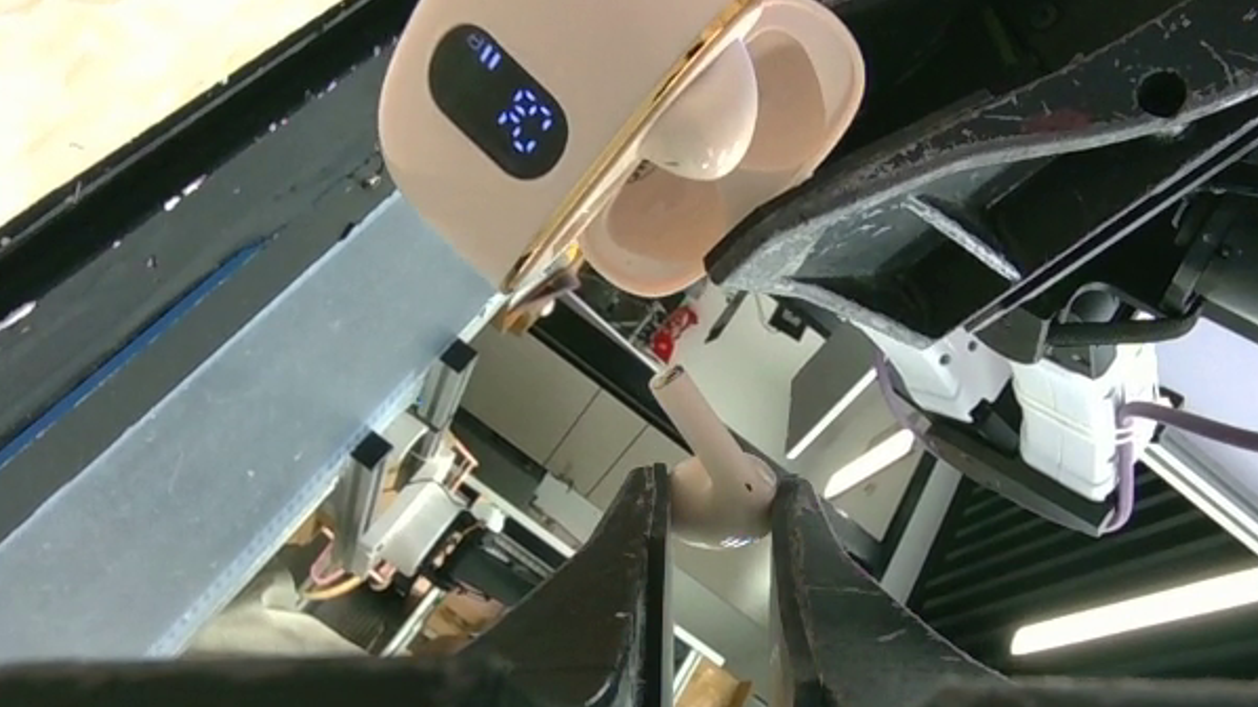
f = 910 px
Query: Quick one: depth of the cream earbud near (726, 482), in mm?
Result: 140 mm.
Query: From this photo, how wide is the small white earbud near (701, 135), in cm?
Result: 1.5 cm.
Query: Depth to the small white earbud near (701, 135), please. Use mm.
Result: 107 mm.
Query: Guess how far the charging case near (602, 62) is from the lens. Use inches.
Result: 4.0 in.
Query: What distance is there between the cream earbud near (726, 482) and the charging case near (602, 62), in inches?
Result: 2.6 in.
